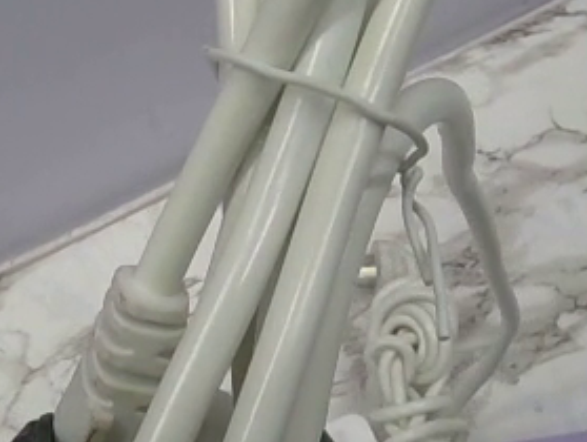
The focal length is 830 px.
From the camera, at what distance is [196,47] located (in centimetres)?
52.0

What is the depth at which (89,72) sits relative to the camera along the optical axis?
1.623 feet

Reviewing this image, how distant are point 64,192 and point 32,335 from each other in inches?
3.95

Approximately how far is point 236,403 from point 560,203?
472 millimetres

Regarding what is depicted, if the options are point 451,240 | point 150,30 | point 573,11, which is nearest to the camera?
point 150,30

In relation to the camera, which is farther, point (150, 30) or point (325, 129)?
point (150, 30)

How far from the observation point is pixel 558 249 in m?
0.530

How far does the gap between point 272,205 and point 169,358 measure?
0.092ft

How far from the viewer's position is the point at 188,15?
49.8 centimetres

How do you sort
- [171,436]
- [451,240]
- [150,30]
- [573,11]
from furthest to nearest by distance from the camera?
[573,11], [451,240], [150,30], [171,436]

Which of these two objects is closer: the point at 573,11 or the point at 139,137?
the point at 139,137

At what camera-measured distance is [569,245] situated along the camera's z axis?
0.530 metres

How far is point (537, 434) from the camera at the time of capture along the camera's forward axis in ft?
1.538

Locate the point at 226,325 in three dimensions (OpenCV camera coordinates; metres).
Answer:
(-0.009, 0.014, 0.111)

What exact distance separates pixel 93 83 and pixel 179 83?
60mm

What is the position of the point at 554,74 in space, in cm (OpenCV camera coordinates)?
(17.7, -9.8, 60.0)

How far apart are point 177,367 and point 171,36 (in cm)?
41.9

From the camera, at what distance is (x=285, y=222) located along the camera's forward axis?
11.4 centimetres

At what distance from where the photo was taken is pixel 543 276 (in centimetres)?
52.1

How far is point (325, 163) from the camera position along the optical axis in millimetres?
115

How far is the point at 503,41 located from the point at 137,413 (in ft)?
1.807

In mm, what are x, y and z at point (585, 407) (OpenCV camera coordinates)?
(167, 107, 475)
